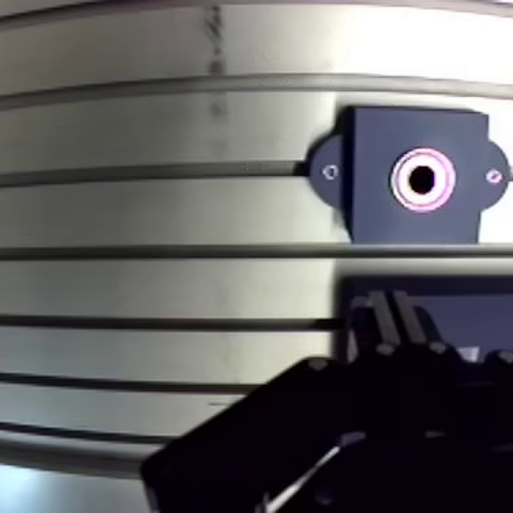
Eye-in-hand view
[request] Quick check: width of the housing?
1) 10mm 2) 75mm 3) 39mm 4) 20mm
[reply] 2)
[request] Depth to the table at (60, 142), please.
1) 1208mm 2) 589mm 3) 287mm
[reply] 3)
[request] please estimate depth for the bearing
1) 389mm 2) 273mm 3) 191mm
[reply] 2)
